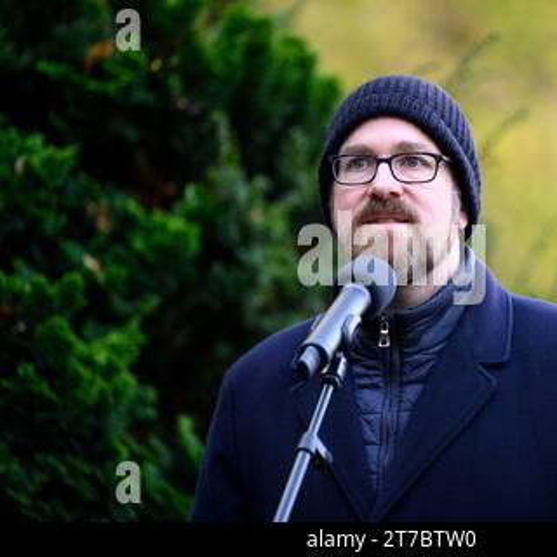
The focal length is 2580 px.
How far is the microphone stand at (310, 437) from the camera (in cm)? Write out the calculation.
Edge pixels: (342, 352), (285, 523)
Physical span parallel to the image plane ≈ 39.4 cm
Span in the image = √((342 − 285)² + (523 − 352)²) = 180 px
Depth = focal length × physical span / span in the image = 2580 × 39.4 / 180 = 564.7 cm
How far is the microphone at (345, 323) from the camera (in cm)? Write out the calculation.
Edge pixels: (384, 260), (310, 376)
Physical span parallel to the image plane ≈ 31.9 cm
Span in the image = √((384 − 310)² + (376 − 260)²) = 138 px
Depth = focal length × physical span / span in the image = 2580 × 31.9 / 138 = 596.4 cm
